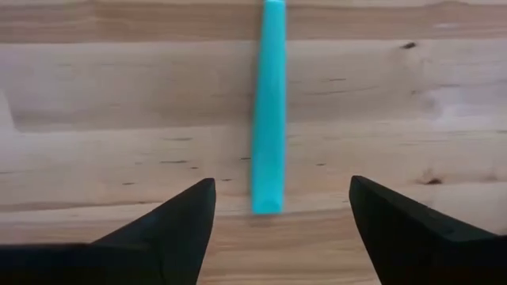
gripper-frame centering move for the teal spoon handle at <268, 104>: Left by 0.005 meters and up by 0.028 meters.
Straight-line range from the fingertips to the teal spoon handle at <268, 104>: 0.046 meters.
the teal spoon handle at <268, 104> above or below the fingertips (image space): Above.
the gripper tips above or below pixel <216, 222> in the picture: Above.
